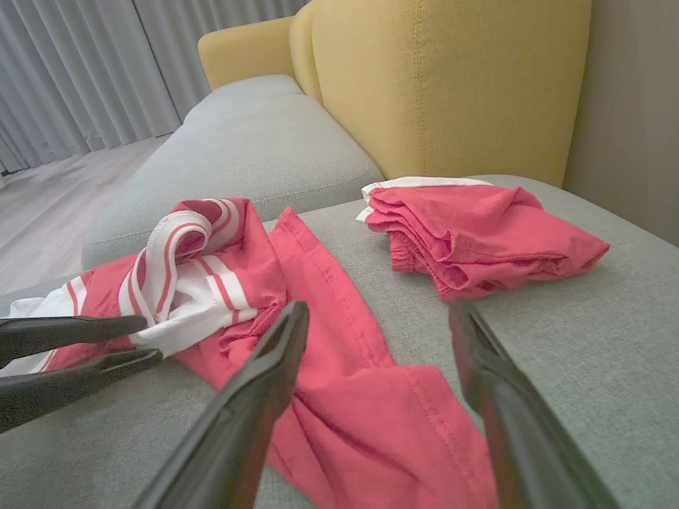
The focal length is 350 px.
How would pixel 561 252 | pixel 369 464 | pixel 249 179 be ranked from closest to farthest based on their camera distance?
pixel 369 464
pixel 561 252
pixel 249 179

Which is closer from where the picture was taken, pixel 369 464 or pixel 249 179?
pixel 369 464

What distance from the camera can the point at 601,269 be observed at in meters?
0.251

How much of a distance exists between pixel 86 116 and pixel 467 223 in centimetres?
409.7

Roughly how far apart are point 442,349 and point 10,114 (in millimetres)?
4424

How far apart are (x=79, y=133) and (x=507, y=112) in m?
4.010

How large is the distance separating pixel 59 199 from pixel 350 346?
2690 millimetres

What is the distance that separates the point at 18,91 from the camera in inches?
126.19

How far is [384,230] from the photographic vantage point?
281 millimetres

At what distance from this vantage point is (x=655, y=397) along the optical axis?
0.527 feet

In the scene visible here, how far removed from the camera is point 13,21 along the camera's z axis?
297.5cm

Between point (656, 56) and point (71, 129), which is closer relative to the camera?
point (656, 56)

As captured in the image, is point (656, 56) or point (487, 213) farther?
point (656, 56)

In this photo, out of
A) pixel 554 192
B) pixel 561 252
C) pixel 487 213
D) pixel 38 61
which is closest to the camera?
pixel 561 252

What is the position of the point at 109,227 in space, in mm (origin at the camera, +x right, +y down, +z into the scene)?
(-389, -44, 629)

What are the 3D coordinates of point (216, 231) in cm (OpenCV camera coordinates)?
(-9.3, -1.7, 27.7)

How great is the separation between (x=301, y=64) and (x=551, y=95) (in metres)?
1.513

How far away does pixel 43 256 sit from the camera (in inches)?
59.80

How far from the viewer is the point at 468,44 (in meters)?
0.485

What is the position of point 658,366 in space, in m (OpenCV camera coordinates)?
(0.182, 0.064, 0.175)

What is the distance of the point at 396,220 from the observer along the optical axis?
10.16 inches

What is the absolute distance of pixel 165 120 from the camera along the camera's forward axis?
3501 millimetres

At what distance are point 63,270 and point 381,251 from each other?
148.0 centimetres
